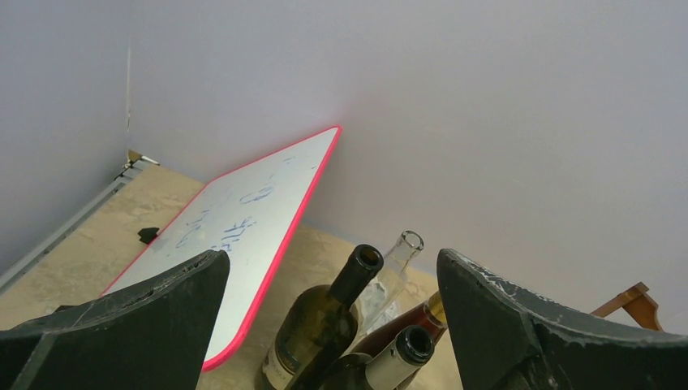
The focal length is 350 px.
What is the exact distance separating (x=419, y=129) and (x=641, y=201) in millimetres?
394

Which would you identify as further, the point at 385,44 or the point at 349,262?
the point at 385,44

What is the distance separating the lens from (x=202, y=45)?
0.53 meters

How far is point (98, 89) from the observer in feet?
1.71

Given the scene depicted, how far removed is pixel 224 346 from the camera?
0.24 m

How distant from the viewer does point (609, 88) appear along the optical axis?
0.48 metres

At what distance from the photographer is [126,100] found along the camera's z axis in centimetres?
60.6

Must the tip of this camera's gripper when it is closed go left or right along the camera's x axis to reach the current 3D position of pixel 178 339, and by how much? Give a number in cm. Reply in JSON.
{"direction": "left", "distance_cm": 4.5}

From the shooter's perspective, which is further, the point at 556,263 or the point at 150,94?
the point at 556,263

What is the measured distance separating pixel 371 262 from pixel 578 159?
0.43m

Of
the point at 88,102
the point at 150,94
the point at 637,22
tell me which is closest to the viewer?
the point at 637,22

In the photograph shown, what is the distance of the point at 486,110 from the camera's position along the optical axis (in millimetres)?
522

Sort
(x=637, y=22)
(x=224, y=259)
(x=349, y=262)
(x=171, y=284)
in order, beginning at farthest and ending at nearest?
1. (x=637, y=22)
2. (x=349, y=262)
3. (x=224, y=259)
4. (x=171, y=284)

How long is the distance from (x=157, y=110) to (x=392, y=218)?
470 mm

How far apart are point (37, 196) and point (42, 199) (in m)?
0.01

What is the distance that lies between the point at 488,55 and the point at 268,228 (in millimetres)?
375

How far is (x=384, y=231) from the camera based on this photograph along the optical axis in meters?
0.70

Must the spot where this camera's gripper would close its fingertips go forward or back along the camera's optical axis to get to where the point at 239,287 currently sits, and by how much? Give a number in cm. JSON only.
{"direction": "forward", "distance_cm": 14.3}

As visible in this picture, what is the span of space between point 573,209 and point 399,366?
50.0 centimetres

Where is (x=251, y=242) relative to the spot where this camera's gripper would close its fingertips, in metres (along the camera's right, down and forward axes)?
(-0.090, 0.019, 0.202)

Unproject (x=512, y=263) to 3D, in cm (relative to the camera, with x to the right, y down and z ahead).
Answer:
(33.0, 13.2, 70.1)

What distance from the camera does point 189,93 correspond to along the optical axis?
584mm

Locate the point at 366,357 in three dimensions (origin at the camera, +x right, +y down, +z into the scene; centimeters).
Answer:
(1.5, 14.2, 31.1)

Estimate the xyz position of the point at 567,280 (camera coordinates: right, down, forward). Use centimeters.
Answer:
(44.5, 16.8, 70.5)

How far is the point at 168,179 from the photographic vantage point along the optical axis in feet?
2.17

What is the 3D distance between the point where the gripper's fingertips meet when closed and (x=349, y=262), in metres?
0.16

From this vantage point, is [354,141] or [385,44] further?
[354,141]
